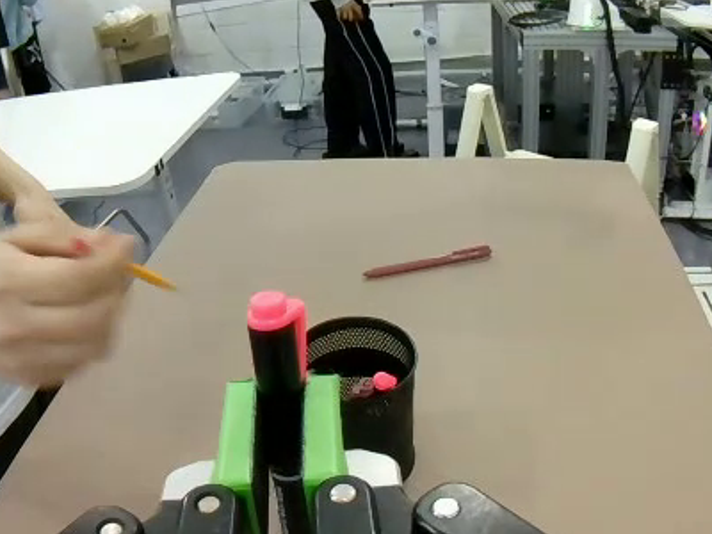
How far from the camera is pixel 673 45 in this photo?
2132mm

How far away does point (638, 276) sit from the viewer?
2.089 feet

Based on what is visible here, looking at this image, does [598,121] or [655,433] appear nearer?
[655,433]

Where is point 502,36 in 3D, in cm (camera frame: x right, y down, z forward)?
(75.8, -114.4, 305.8)

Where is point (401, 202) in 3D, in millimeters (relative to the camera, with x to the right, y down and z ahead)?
(58, -81, 806)

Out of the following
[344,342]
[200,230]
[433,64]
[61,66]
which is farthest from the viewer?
[61,66]

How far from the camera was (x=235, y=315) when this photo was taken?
62.9cm

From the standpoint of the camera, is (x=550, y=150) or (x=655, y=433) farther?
(x=550, y=150)

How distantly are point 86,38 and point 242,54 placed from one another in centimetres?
123.6

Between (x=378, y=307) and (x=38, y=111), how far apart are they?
1115mm

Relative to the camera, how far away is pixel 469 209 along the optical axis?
77.6cm

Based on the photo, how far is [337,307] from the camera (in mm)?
630

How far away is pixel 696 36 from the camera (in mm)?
2467

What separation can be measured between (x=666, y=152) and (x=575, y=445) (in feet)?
7.88

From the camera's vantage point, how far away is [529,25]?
2296 millimetres

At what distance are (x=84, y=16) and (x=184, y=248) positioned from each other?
4160 millimetres

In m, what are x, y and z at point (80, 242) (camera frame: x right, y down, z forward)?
(-0.158, -0.013, 0.350)

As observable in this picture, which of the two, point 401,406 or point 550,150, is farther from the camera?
point 550,150

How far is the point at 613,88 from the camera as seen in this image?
2645 mm

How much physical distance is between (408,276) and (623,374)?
244 millimetres

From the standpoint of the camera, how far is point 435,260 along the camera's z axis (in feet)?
2.23

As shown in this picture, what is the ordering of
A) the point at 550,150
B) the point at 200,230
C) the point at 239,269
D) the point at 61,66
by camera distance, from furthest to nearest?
the point at 61,66, the point at 550,150, the point at 200,230, the point at 239,269

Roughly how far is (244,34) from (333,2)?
179.1cm
